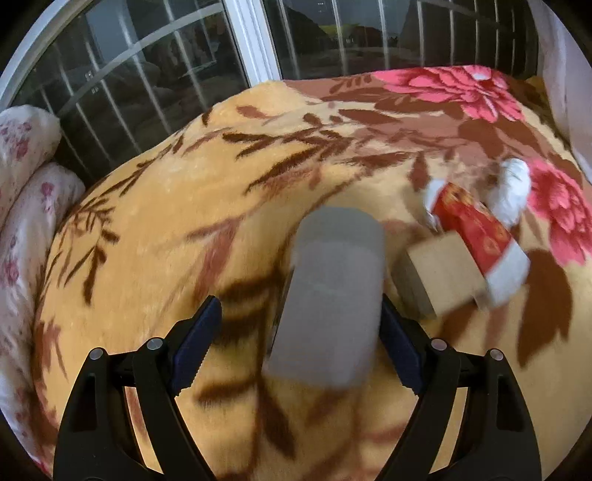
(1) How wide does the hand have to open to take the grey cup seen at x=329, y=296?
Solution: roughly 4.1 cm
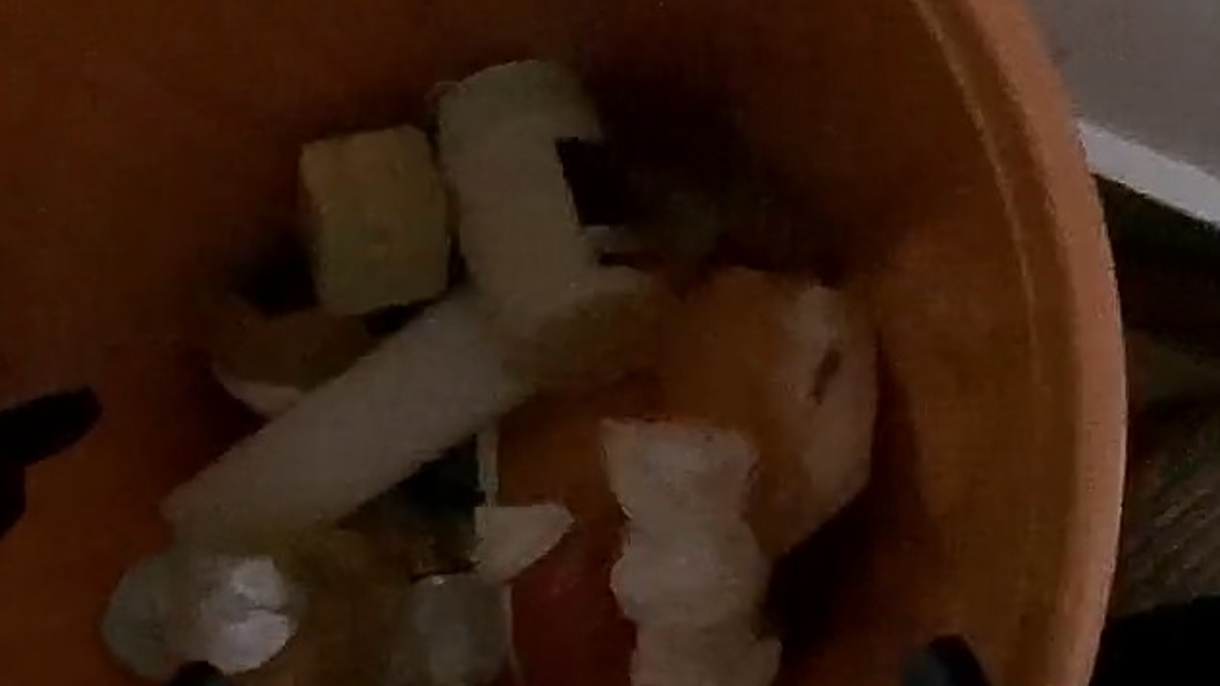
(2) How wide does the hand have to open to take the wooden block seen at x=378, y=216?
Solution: roughly 3.8 cm
